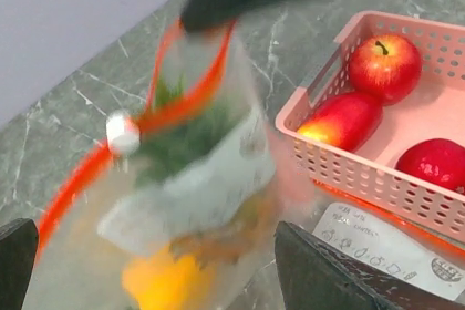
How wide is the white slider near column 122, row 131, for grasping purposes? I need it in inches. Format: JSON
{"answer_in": 0.6}

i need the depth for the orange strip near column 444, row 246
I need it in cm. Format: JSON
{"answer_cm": 41.3}

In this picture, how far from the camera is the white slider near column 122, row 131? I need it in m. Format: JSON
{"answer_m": 0.205}

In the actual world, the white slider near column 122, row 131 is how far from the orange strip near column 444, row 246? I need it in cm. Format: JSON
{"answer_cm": 36.4}

